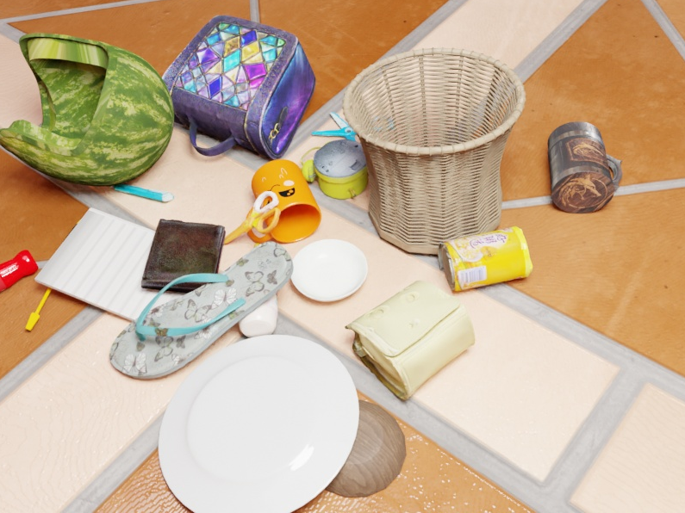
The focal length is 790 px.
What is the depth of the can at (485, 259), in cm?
101.8
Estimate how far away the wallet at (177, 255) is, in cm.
109.9
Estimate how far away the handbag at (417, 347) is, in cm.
94.9
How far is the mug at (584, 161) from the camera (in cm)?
110.4
